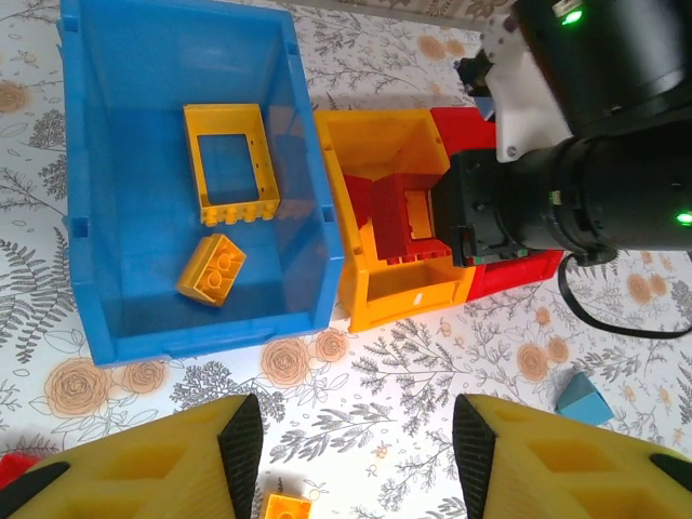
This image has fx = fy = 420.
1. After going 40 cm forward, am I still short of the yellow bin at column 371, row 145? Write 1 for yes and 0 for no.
0
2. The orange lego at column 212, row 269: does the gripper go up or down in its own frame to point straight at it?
Down
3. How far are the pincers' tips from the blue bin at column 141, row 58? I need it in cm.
33 cm
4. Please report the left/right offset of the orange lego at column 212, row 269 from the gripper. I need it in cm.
Left: 11 cm
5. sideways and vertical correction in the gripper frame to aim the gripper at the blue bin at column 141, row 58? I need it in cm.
Left: 16 cm, then up: 7 cm
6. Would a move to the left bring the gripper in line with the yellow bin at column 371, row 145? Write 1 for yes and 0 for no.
0
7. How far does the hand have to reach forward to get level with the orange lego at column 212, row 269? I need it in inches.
9 in
